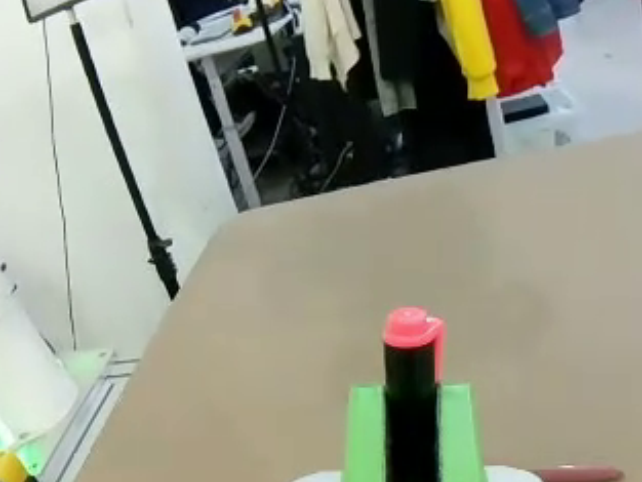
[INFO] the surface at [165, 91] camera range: 6.5 feet
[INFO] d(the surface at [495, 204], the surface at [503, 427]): 1.0 feet
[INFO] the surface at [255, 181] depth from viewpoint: 11.8 feet
